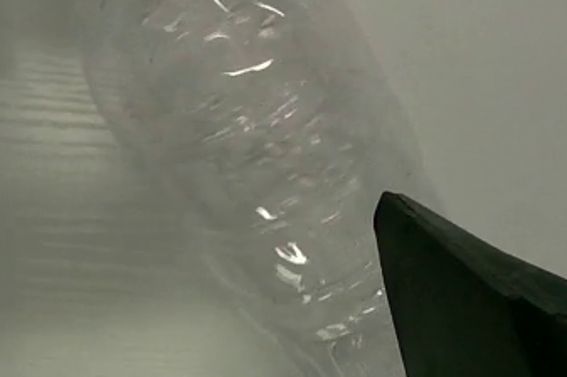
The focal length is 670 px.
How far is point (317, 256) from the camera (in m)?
0.223
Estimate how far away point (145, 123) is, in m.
0.199
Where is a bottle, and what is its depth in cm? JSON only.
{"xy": [231, 69], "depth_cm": 19.2}
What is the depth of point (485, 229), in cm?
25.4
